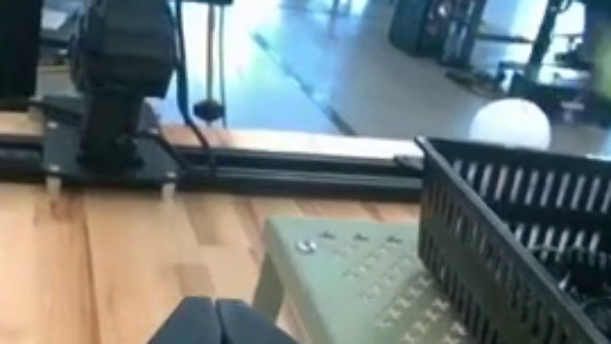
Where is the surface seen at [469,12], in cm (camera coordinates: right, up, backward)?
(105.6, 106.4, -527.5)

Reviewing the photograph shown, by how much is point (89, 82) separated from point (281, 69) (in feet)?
12.571

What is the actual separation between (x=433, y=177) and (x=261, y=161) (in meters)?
0.480

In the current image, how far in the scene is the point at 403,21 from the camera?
18.107 ft

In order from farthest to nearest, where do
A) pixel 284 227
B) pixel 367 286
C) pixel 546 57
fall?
pixel 546 57 → pixel 284 227 → pixel 367 286

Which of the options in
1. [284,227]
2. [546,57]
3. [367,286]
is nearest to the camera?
[367,286]

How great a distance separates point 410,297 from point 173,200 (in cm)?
41.7

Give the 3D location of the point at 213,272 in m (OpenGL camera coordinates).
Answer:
(-0.074, -0.080, -0.580)

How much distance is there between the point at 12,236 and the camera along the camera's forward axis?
557 millimetres

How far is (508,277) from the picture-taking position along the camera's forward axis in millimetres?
246

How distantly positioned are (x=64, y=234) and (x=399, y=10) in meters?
5.243

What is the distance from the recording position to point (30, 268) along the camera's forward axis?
1.715ft

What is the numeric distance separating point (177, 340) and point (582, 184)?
11.30 inches

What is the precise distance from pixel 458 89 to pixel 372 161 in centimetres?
406.6

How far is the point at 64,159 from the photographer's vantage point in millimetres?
653

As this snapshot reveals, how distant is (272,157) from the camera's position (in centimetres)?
78.0

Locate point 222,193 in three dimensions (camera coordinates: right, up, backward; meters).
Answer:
(-0.083, -0.021, -0.718)

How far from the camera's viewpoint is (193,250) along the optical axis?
0.606 m

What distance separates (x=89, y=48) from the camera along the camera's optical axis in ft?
2.041

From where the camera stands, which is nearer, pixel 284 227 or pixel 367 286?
pixel 367 286

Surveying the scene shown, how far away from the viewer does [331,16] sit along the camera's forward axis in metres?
5.930
